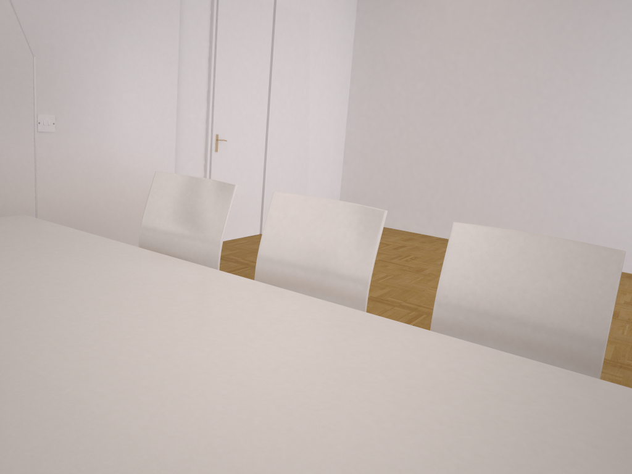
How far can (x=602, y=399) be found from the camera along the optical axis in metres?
1.04

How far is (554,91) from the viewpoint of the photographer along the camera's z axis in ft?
18.0

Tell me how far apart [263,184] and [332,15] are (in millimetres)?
2152

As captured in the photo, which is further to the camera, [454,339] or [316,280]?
[316,280]

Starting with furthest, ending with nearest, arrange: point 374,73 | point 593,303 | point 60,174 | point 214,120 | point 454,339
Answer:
point 374,73
point 214,120
point 60,174
point 593,303
point 454,339

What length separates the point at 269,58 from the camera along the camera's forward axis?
17.6ft

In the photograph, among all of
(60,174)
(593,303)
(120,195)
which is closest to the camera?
(593,303)

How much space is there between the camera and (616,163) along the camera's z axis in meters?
5.27

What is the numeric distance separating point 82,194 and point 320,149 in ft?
10.6

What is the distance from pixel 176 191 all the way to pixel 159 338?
4.25ft

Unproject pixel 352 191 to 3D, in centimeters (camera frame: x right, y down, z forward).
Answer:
(46, -43, 691)

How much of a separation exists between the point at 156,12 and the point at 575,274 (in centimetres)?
357

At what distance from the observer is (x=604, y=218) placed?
538 cm

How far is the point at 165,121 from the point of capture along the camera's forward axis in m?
4.26

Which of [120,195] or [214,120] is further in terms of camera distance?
[214,120]

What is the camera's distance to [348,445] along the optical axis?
82cm

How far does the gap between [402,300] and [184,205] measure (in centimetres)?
205

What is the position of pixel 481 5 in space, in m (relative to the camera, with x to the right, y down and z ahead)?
(1.75, -2.33, 5.80)

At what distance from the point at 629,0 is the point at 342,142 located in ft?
10.8

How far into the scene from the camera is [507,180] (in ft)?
19.2

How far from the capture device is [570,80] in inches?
213

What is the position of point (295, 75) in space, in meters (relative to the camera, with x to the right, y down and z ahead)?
(-0.21, -1.59, 5.82)
